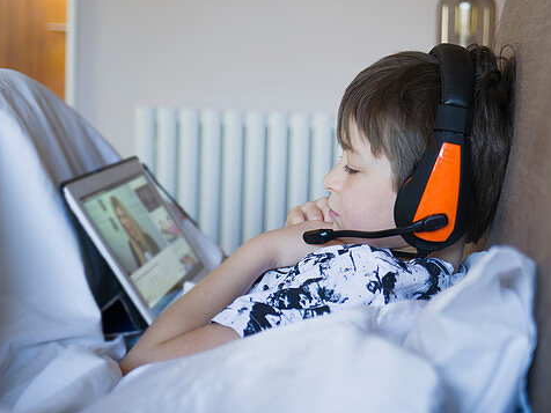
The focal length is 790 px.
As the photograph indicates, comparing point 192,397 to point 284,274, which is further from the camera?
point 284,274

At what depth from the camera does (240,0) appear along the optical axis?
2.54 meters

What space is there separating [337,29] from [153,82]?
63 cm

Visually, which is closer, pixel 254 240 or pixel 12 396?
pixel 12 396

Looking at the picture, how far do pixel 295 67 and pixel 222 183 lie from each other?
17.3 inches

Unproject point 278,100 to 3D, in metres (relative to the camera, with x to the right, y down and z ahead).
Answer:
(0.01, -0.35, 2.57)

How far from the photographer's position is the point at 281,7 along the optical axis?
2520 mm

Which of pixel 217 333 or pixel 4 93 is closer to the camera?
pixel 217 333

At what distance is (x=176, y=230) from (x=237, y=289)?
45 cm

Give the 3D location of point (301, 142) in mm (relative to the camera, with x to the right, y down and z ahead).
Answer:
(84, -198, 2436)

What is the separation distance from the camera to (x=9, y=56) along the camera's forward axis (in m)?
3.51

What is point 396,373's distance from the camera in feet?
1.54

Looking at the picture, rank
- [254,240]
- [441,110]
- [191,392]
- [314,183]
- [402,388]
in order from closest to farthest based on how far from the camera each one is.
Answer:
[402,388], [191,392], [441,110], [254,240], [314,183]

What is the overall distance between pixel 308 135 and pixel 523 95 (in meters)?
1.70

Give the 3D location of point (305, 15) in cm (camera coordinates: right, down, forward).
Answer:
(10, -62, 251)

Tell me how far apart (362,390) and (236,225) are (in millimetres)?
2104

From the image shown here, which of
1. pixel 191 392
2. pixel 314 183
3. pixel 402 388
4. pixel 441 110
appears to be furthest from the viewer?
pixel 314 183

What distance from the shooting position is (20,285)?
0.95m

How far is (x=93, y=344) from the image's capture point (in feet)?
3.11

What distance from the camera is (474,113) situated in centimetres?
82

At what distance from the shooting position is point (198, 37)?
2.59 metres

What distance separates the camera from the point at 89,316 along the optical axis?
0.95 meters
